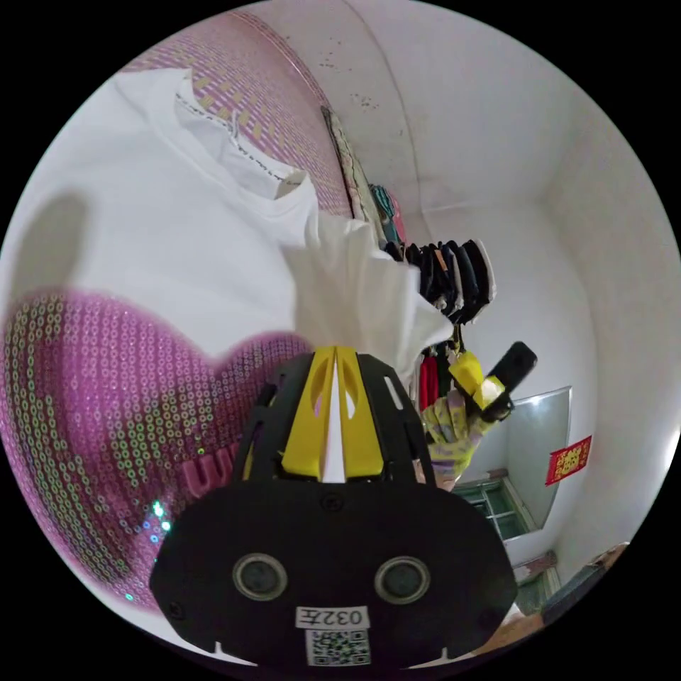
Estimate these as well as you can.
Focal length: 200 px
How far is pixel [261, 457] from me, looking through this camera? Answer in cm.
About 6.2 centimeters.
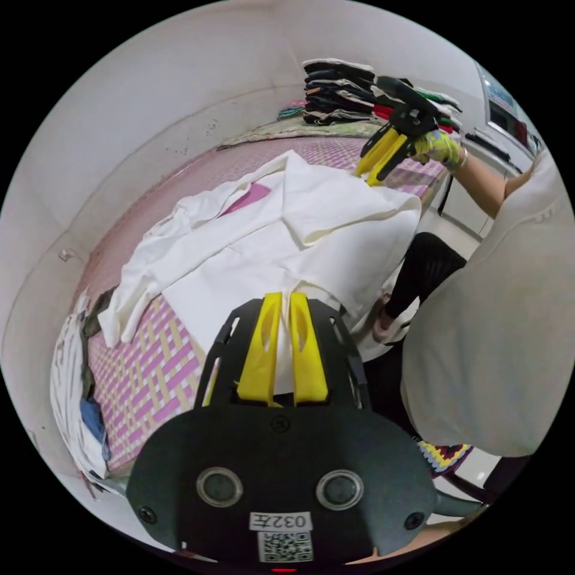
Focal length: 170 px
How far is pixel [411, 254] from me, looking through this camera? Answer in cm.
About 53.8 centimeters.
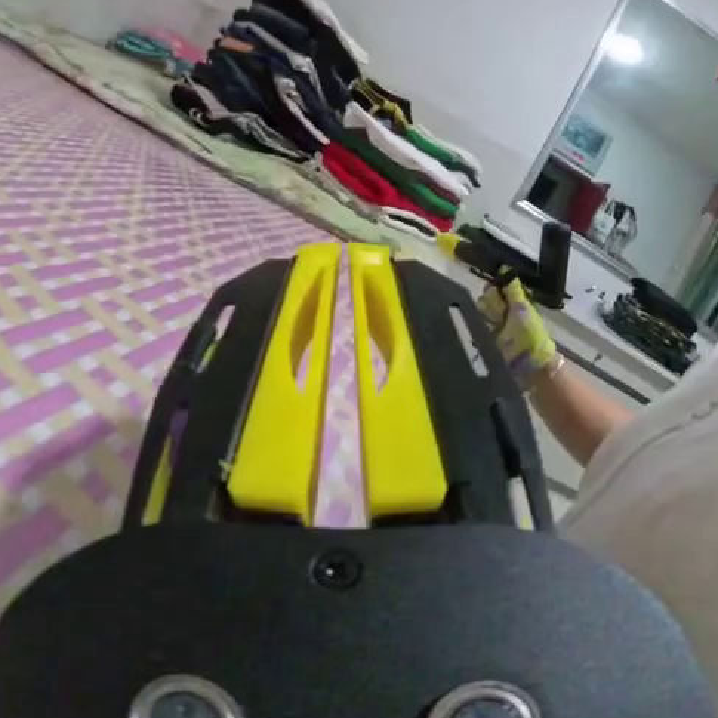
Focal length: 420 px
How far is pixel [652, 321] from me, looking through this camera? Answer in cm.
About 149.6 centimeters.
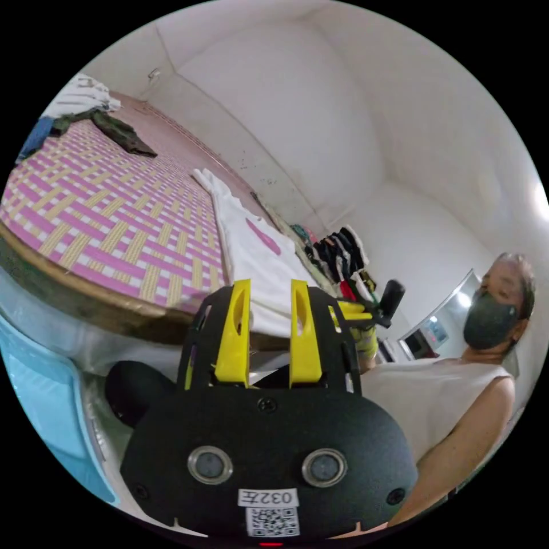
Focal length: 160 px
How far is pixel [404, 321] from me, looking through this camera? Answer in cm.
About 155.9 centimeters.
